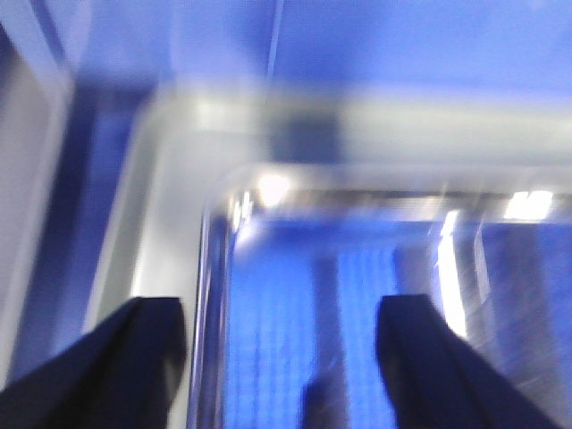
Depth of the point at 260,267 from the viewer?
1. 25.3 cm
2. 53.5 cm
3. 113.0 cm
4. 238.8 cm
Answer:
1.
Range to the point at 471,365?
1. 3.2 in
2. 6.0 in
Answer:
1.
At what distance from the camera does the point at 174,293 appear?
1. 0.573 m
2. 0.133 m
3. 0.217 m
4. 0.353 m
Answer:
3.
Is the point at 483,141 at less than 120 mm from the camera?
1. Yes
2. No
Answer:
2.
